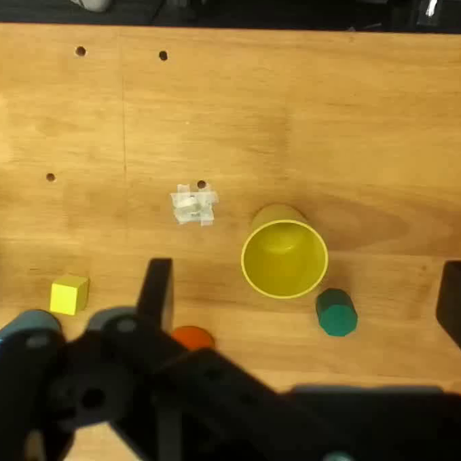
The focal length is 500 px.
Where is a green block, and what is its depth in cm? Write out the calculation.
Location: (337, 311)
Opposite edges: (328, 288), (343, 336)
Apparent size = √((343 − 328)² + (336 − 288)²) = 50 px
Actual size ≈ 5.2 cm
Distance from the camera = focal length × actual size / apparent size = 500 × 5.2 / 50 = 52.0 cm
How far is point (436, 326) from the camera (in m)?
0.55
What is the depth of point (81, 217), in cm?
53.9
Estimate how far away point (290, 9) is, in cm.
112.1
